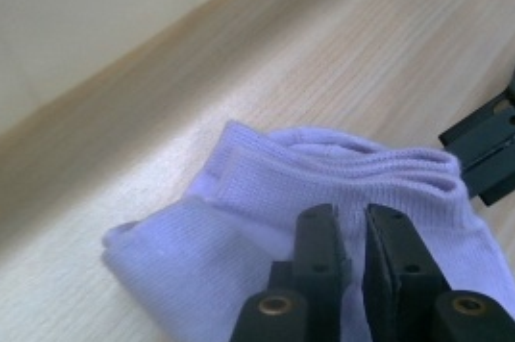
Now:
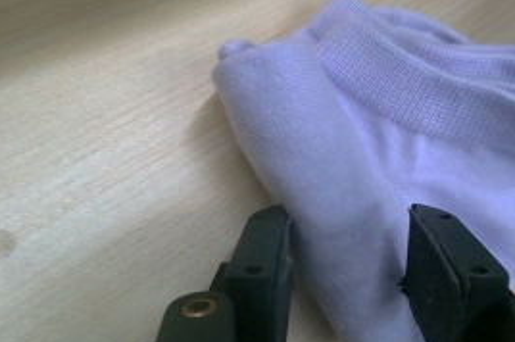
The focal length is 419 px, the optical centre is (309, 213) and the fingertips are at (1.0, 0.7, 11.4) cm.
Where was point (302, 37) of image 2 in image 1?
[201, 182]
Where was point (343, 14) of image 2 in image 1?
[234, 149]
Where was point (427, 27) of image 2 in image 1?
[333, 140]
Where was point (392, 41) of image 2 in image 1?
[288, 164]
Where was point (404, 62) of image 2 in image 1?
[303, 180]
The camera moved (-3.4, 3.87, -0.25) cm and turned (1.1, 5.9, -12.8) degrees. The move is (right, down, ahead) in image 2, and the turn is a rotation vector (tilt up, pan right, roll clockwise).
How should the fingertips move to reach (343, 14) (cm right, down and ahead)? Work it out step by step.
Same point in image 1: (234, 149)
Lens distortion: small
Corrected for the turn = (234, 149) rotated by (-1.1, -5.9, 12.8) degrees = (205, 136)
Shift in x = 205 - 343 = -138 px
Pixels from centre = 205 - 309 = -104 px
Depth = (focal length × move right - pixels from centre × move ahead) / shift = (419 × (-3.4) - (-104) × (-0.25)) / (-138) = (-1424.6 - 26) / (-138) = -1450.6 / (-138) = 10.5 cm
Right of the camera = (x - centre x) × depth / focal length = (343 - 309) × 10.5 / 419 = 0.9 cm
Down from the camera = (y - centre y) × depth / focal length = (14 - 213) × 10.5 / 419 = -5.0 cm
From the fingertips = (right, down, depth) - fingertips = (0.9, -5.0, 10.5) - (1.0, 0.7, 11.4) = (-0.1, -5.7, -0.9) cm
Would the fingertips close on that exact spot? no
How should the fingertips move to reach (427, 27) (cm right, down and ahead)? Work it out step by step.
Same point in image 1: (333, 140)
Lens distortion: small
Corrected for the turn = (333, 140) rotated by (-1.1, -5.9, 12.8) degrees = (305, 151)
Shift in y = 151 - 27 = 124 px
Pixels from centre = 151 - 213 = -62 px
Depth = (focal length × move down - pixels from centre × move ahead) / shift = (419 × 3.87 - (-62) × (-0.25)) / 124 = (1621.53 - 15.5) / 124 = 1606.03 / 124 = 13.0 cm
Right of the camera = (x - centre x) × depth / focal length = (427 - 309) × 13.0 / 419 = 3.7 cm
Down from the camera = (y - centre y) × depth / focal length = (27 - 213) × 13.0 / 419 = -5.8 cm
From the fingertips = (right, down, depth) - fingertips = (3.7, -5.8, 13.0) - (1.0, 0.7, 11.4) = (2.7, -6.5, 1.6) cm
Would the fingertips close on that exact spot? no
